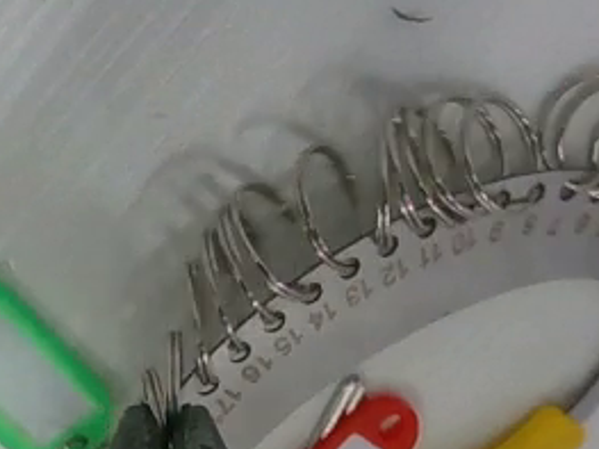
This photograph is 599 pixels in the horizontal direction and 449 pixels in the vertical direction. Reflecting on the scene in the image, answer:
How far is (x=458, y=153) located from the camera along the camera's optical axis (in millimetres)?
173

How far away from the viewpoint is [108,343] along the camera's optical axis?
0.163 m

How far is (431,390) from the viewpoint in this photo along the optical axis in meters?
0.198

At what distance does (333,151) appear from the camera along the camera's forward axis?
164 millimetres

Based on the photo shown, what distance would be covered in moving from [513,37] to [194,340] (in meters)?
0.079

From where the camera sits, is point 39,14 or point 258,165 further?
point 258,165

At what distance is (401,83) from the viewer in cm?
16.3

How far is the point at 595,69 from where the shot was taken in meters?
0.178

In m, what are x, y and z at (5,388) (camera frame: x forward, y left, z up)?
(0.159, 0.055, -0.030)

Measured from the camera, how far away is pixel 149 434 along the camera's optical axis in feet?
0.402

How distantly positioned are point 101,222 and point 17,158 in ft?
0.061

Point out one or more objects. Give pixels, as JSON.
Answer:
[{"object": "keyring", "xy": [490, 235]}]

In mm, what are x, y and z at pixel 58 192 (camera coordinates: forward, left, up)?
(148, 41, 5)

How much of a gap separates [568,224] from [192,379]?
0.264 feet

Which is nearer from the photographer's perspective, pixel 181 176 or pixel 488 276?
pixel 181 176

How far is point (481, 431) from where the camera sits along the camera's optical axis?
209mm

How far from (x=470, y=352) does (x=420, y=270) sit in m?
0.033
